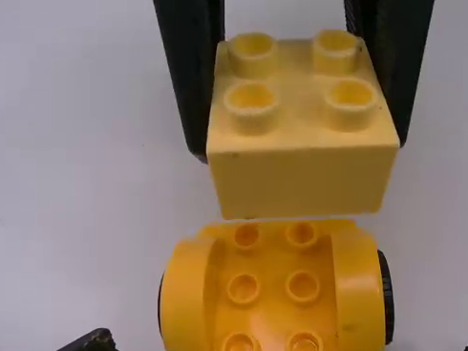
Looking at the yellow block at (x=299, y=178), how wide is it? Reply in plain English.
Probably around 0.032 meters.

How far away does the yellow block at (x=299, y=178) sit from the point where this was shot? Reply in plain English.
Estimated at 0.067 meters.

